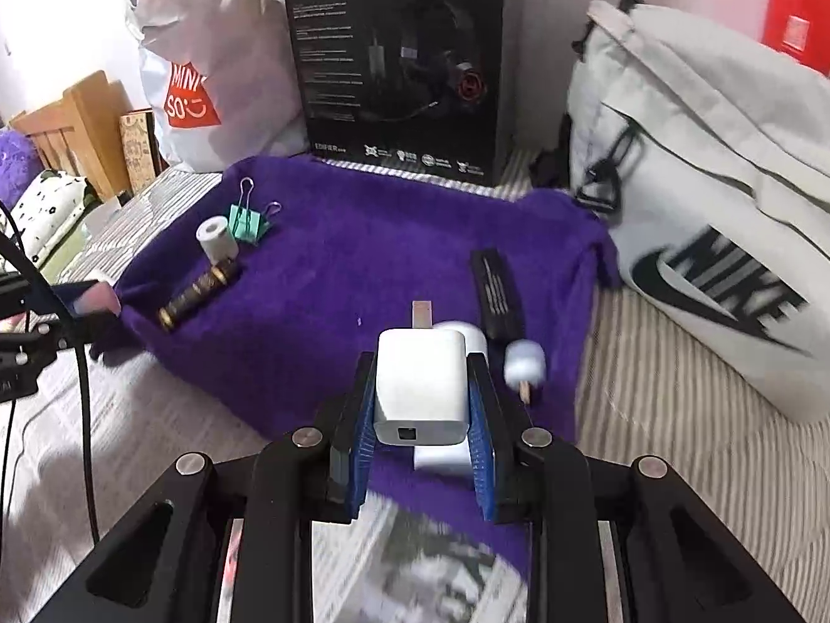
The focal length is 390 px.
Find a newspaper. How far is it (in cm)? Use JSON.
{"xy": [398, 585], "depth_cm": 13.9}
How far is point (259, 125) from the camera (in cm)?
37.0
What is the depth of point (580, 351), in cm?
19.1
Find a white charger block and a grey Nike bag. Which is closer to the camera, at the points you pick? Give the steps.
White charger block: pixel (422, 394), depth ≈ 10.0 cm
Grey Nike bag: pixel (718, 197), depth ≈ 17.3 cm
Compare the depths: 10.0 < 17.3
Closer to the camera: white charger block
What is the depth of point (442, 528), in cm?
16.0
